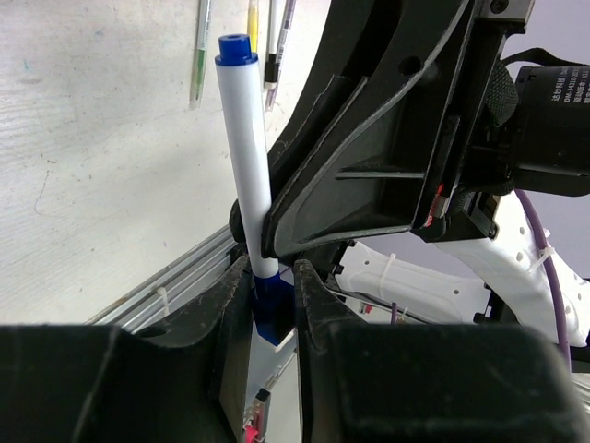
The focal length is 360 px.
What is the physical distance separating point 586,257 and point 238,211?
77.5 centimetres

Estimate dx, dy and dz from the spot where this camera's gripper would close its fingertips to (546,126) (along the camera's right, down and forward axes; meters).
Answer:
(0.137, -0.067, 0.033)

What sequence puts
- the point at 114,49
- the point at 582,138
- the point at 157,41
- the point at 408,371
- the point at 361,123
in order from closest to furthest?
the point at 408,371
the point at 361,123
the point at 582,138
the point at 114,49
the point at 157,41

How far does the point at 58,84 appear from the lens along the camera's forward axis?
0.241 metres

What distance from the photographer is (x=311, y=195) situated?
113 mm

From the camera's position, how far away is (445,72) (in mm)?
135

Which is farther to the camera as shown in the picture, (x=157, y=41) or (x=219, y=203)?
(x=219, y=203)

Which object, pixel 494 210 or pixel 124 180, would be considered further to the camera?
pixel 124 180

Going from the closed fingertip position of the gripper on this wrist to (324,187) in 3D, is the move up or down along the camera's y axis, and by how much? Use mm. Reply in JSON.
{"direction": "up", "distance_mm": 29}

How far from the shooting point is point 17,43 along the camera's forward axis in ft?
0.700

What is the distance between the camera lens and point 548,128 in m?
0.183

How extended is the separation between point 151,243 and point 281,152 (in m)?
0.292

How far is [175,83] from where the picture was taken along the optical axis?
330 mm

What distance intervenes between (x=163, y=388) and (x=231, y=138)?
6.5 cm

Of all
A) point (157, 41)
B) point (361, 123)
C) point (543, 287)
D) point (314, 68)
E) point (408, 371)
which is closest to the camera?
point (408, 371)

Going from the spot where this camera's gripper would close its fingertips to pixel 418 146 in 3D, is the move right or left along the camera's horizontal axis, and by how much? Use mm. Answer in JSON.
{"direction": "right", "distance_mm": 58}

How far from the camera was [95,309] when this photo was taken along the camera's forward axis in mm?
337

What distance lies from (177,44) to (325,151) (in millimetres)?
267

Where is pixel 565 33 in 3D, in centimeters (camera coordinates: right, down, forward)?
(41.3, -28.5, 53.4)

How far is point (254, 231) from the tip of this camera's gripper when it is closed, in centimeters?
4.2

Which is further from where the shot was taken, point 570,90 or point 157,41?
point 157,41

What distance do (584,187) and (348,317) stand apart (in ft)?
0.683

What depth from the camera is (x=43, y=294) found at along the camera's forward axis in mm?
284

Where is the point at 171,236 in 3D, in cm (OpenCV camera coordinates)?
(-12.8, 1.3, 39.9)

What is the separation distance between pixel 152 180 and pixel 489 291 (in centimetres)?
40.5

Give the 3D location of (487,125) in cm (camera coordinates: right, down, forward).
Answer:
(11.0, -5.5, 19.8)

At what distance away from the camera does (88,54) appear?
0.829 ft
